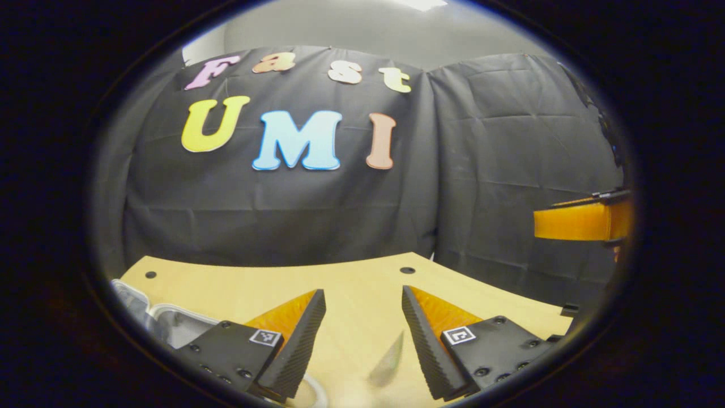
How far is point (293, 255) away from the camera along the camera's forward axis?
750 mm

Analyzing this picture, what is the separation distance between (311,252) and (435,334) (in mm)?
776

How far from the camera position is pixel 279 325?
7.9 centimetres

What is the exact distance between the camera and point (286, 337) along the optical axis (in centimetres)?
6.7

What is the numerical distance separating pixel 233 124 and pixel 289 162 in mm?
366

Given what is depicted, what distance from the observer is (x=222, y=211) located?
612 mm

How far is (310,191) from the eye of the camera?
758mm

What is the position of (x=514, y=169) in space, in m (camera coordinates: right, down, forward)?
(0.772, -0.224, 0.659)

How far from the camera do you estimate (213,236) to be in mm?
596

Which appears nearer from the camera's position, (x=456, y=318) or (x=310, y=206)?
(x=456, y=318)

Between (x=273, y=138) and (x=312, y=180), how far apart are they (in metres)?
0.284

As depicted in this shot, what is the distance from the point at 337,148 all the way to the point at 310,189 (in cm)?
24.8

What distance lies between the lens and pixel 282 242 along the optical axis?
73.0 cm

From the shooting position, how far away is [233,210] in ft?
2.082

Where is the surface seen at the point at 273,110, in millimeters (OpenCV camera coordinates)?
(-408, -515, 653)

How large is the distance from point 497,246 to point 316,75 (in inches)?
52.55

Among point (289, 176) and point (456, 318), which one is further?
point (289, 176)

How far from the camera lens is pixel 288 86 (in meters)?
0.653

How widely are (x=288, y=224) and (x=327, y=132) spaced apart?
504mm

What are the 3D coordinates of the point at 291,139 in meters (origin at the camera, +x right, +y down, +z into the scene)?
(-0.312, -0.346, 0.707)
